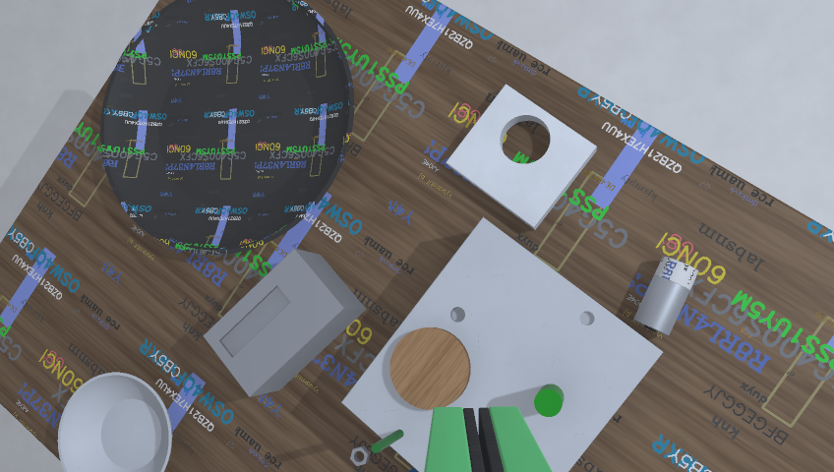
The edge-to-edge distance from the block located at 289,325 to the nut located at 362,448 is 7.5 centimetres.
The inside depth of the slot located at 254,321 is 0.3 centimetres.
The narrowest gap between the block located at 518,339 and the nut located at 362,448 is 3.2 centimetres.
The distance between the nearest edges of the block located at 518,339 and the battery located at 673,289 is 0.7 centimetres.
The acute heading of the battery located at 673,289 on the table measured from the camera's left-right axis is 64°.
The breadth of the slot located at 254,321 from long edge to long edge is 1.7 centimetres.
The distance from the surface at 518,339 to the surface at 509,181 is 12.5 centimetres.
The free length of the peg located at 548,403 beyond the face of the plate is 3.5 centimetres.
